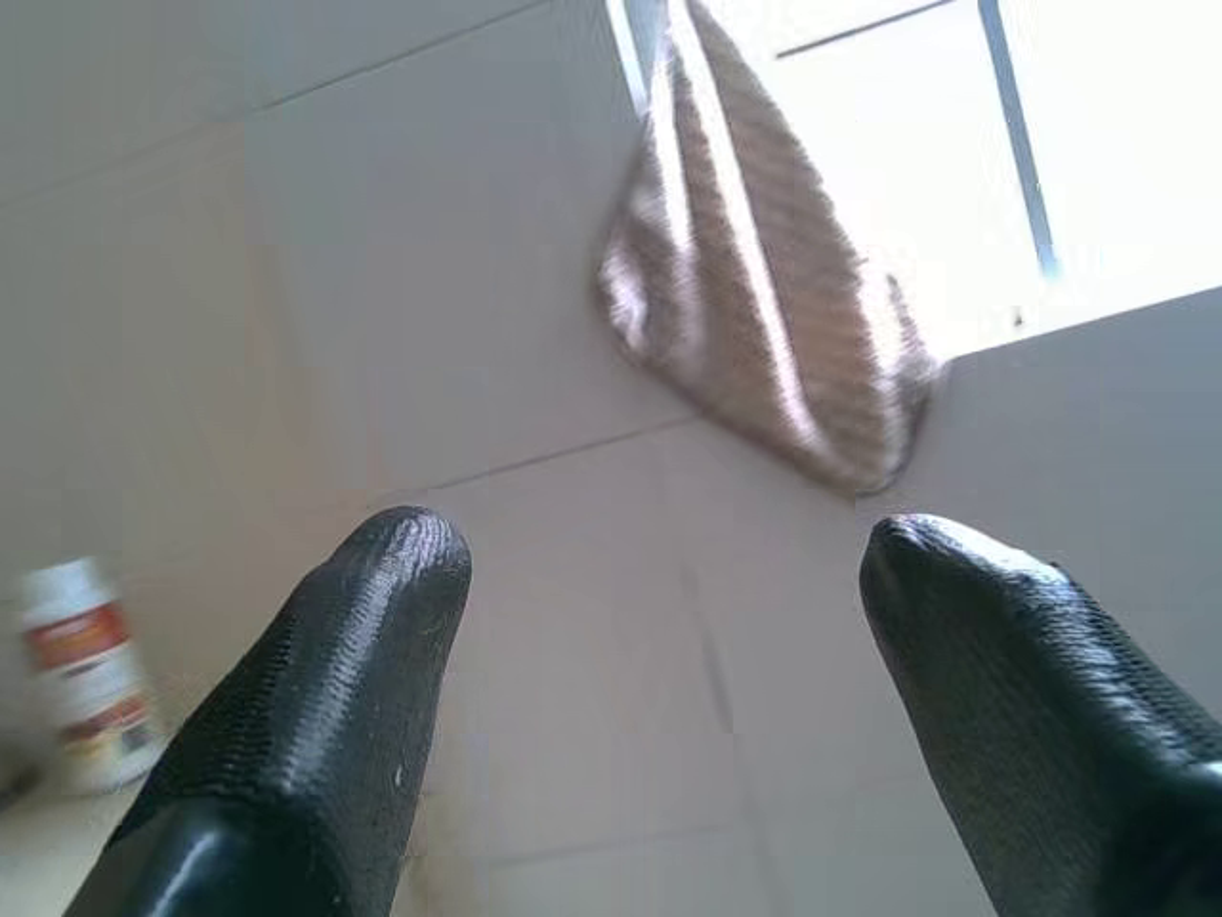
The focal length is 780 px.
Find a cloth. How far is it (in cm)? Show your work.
Position in the image: (736, 285)
Endpoints: (646, 139), (873, 489)
Size in the image = √((873 − 646)² + (489 − 139)²) = 417 px
Real size ≈ 23.2 cm
Depth = focal length × real size / size in the image = 780 × 23.2 / 417 = 43.4 cm
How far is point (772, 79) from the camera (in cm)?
44.6
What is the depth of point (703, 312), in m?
0.428
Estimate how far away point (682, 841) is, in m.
0.495
